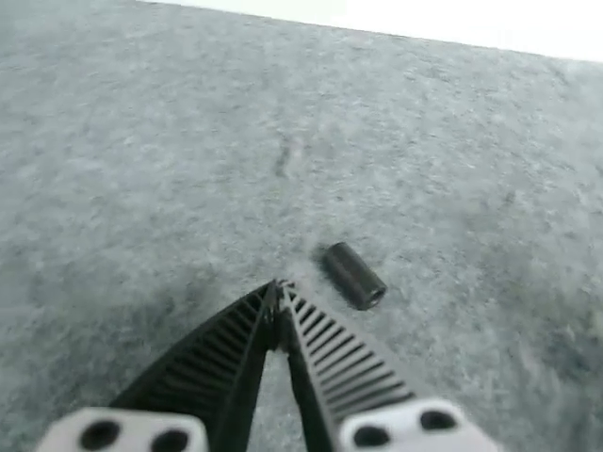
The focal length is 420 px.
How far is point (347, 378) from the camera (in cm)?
8.5
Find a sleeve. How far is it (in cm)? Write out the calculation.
Position in the image: (354, 275)
Endpoints: (328, 250), (376, 303)
Span in pixels = sqrt((376 - 328)**2 + (303 - 250)**2) = 72 px
Actual span ~ 3.6 cm
Distance = focal length * actual span / span in pixels = 420 * 3.6 / 72 = 21.0 cm
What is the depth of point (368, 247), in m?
0.24
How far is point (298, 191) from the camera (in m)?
0.27
